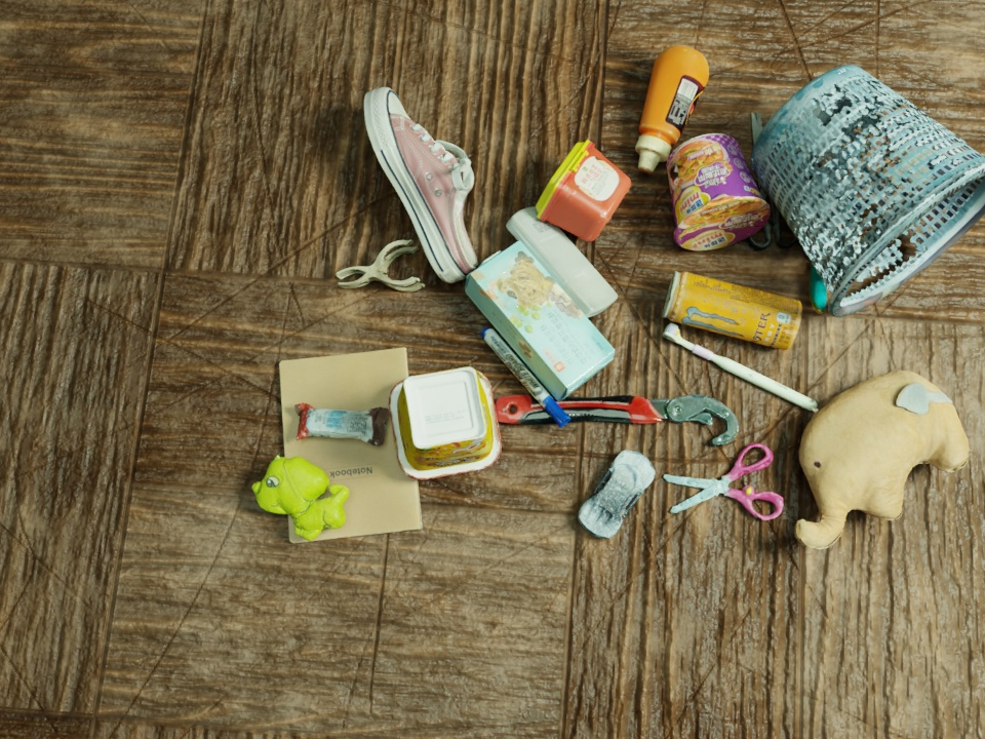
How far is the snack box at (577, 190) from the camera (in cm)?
107.1
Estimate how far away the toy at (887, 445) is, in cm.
101.0
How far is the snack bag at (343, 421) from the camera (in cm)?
104.4
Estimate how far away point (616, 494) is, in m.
1.015
